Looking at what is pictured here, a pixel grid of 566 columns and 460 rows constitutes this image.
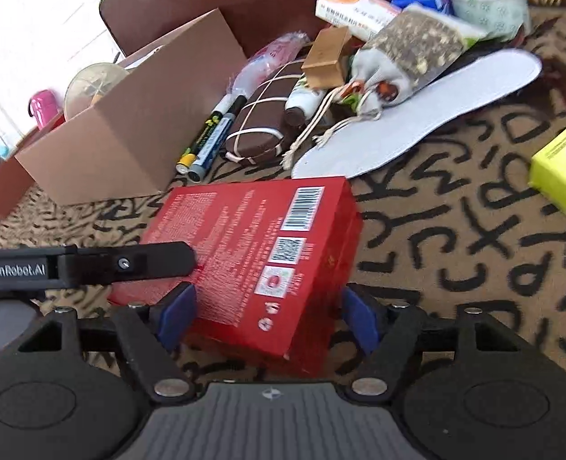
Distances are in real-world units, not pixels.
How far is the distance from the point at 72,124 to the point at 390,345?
0.346 m

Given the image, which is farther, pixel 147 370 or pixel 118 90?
pixel 118 90

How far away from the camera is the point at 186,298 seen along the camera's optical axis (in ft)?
0.398

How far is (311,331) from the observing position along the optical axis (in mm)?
145

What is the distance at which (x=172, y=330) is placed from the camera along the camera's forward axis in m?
0.103

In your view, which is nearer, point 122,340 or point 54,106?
point 122,340

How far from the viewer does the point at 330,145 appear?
261 millimetres

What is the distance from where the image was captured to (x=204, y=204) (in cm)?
21.3

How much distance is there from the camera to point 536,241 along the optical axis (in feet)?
0.456

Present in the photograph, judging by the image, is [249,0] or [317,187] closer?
[317,187]

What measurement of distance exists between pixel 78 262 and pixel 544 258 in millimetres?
219

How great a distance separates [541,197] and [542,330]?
0.081 metres

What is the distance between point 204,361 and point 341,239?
0.105 m

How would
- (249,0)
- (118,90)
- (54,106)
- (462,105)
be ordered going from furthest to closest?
(54,106)
(249,0)
(118,90)
(462,105)

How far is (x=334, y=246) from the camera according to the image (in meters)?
0.164

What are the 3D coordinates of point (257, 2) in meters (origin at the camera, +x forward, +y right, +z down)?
(0.387, -0.032, -0.311)

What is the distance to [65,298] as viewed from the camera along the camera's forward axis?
288 mm

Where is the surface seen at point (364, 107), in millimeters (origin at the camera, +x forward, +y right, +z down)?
(244, 64, -94)

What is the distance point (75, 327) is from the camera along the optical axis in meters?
0.073

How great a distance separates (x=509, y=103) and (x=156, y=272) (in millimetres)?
268

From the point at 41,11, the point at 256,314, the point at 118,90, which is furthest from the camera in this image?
the point at 41,11

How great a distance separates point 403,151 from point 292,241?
0.107 m

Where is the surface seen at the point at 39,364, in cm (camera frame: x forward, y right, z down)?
(5.4, -5.1, 3.0)
